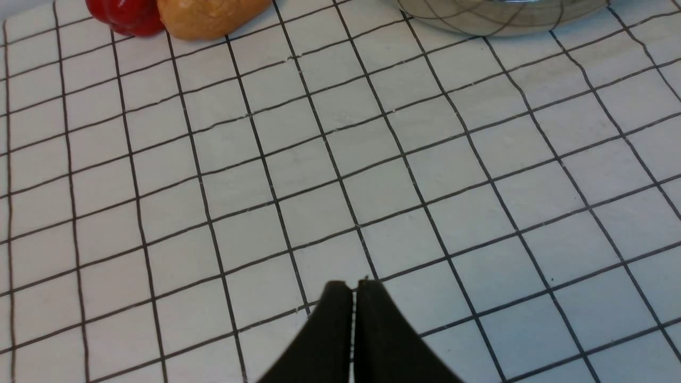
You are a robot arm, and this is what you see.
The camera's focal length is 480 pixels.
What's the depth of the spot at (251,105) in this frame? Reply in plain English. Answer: Looks like 36.5 centimetres.
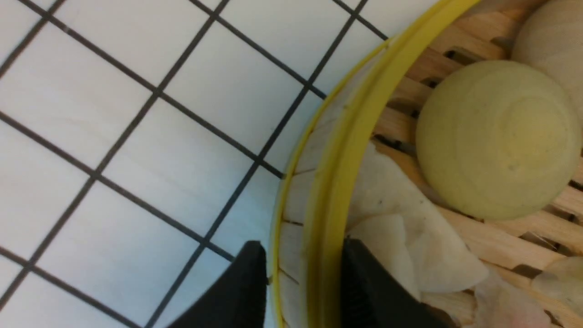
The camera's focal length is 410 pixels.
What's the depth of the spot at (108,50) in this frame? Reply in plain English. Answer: Looks like 15.5 centimetres.
